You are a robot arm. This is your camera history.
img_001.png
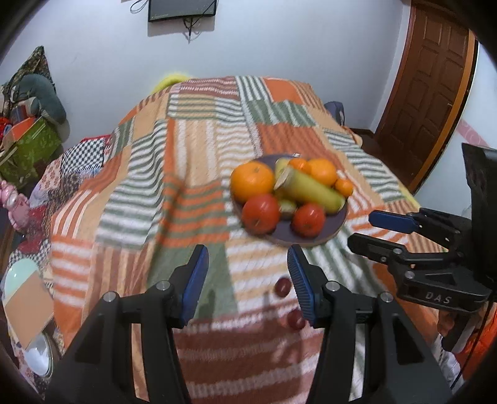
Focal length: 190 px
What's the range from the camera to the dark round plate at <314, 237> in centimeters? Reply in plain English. Seen from the camera, the dark round plate at <314, 237> lies at a depth of 25.0 cm.
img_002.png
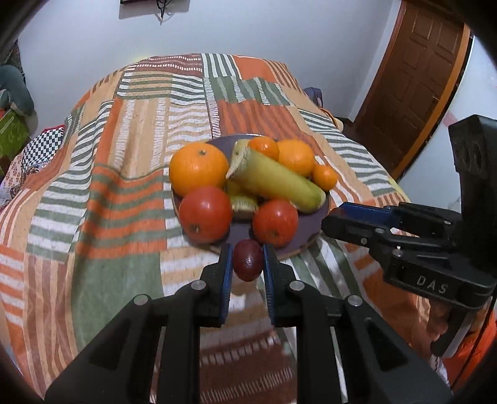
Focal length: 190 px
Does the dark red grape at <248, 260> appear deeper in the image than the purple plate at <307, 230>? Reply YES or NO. NO.
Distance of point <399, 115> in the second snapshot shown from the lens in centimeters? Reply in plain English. From where the picture was taken, point <399, 115> in the second snapshot shown is about 128.3 cm away.
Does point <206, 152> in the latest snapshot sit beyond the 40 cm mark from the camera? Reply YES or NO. NO.
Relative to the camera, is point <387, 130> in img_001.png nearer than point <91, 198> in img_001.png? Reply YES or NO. NO.
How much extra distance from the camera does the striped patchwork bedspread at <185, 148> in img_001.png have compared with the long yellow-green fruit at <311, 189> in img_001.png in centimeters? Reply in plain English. Relative to the long yellow-green fruit at <311, 189> in img_001.png, the striped patchwork bedspread at <185, 148> in img_001.png is further back by 10.2 cm.
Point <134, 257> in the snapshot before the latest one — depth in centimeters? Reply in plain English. Point <134, 257> in the snapshot before the latest one has a depth from the camera of 21.6 cm.
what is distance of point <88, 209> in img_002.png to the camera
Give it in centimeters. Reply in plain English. From the look of it, point <88, 209> in img_002.png is 14.7 cm from the camera.
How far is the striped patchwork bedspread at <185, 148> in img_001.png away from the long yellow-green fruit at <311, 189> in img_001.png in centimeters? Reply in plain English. A string stretched from the striped patchwork bedspread at <185, 148> in img_001.png to the long yellow-green fruit at <311, 189> in img_001.png would measure 24.7 cm.
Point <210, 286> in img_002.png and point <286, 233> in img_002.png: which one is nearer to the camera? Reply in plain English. Out of point <210, 286> in img_002.png and point <286, 233> in img_002.png, closest to the camera is point <210, 286> in img_002.png.
